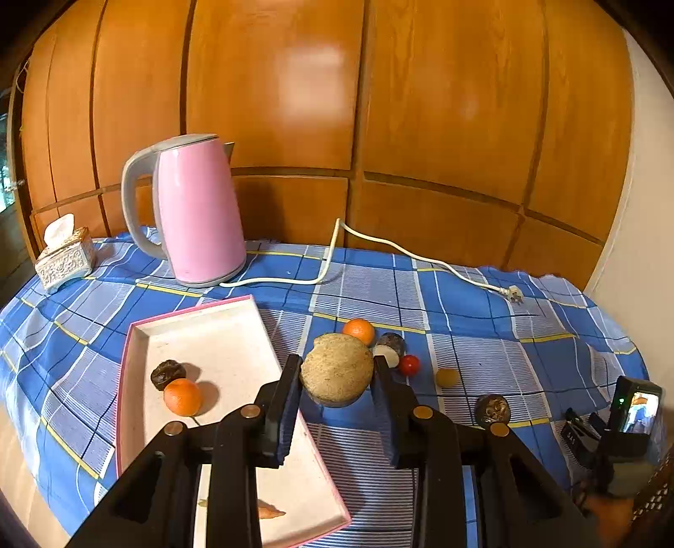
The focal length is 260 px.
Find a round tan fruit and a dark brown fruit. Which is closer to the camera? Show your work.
Round tan fruit: pixel (337, 373), depth: about 9.9 cm
Dark brown fruit: pixel (491, 409), depth: about 22.5 cm
Depths: 9.9 < 22.5
Closer to the camera: round tan fruit
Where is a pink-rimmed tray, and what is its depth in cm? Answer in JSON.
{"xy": [219, 324], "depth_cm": 32.2}
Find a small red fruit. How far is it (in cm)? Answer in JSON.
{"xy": [408, 365], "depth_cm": 28.2}
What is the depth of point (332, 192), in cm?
48.2
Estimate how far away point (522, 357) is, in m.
0.32
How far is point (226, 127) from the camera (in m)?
0.41
